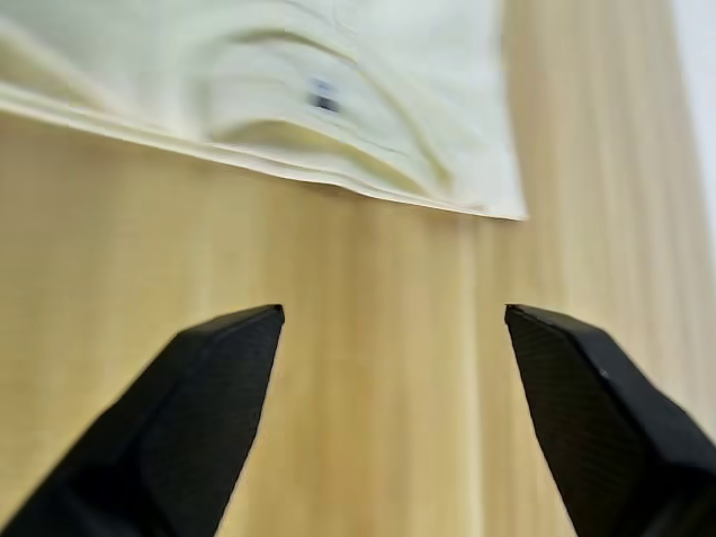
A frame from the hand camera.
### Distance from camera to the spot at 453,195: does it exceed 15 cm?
yep

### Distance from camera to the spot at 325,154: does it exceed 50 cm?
nope

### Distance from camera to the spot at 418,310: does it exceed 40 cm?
nope

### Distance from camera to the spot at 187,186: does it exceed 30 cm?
nope

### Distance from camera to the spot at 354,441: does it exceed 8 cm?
yep

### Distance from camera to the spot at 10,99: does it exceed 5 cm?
yep

